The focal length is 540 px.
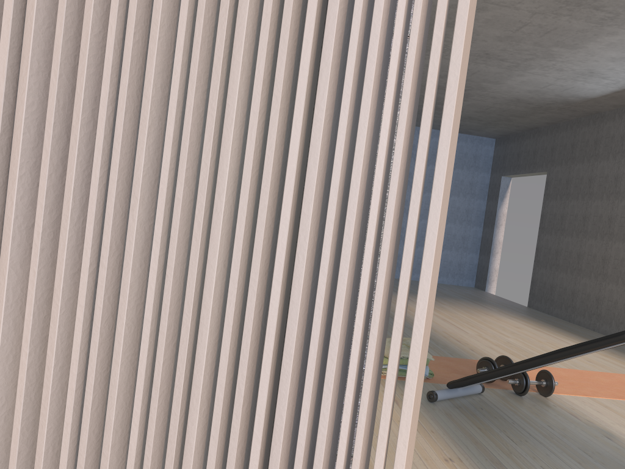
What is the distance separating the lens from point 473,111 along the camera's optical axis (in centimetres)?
792

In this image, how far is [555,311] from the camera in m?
7.47

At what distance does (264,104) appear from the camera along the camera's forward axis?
73 cm

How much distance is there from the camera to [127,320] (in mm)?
711

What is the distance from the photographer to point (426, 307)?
29.8 inches

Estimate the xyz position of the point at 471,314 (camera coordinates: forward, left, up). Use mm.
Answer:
(6743, -1981, -992)

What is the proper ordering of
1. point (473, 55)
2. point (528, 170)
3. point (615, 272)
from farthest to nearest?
point (528, 170) > point (615, 272) > point (473, 55)

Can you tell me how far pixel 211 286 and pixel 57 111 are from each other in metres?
0.29

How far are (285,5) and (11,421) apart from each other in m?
0.66

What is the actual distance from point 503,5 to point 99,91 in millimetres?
4171

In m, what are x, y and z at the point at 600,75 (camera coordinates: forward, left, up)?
(5.52, -2.94, 1.62)

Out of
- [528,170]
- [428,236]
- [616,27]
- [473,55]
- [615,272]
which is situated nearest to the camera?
[428,236]

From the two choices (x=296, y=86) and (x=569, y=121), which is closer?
(x=296, y=86)

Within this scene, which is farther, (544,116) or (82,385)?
(544,116)

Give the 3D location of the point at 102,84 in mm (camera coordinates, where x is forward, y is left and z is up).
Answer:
(685, 265, 190)

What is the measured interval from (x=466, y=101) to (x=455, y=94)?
7.06 meters

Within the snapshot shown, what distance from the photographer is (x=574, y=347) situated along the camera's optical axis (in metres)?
2.60

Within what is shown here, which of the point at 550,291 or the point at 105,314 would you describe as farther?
the point at 550,291

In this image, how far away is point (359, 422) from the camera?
0.76m

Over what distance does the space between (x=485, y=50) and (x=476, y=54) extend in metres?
0.15

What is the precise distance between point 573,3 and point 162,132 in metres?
4.16

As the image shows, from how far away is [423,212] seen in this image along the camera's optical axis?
9858 mm

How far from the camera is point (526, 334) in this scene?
5.82 meters
